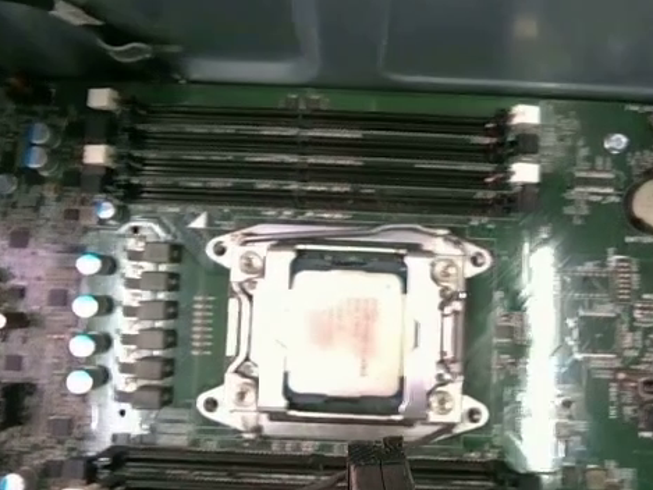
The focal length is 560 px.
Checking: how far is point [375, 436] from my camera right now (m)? 0.19 metres.
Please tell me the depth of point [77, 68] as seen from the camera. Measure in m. 0.21 metres.
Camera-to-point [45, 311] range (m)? 0.20 metres.
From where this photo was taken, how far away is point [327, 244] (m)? 0.20 metres.
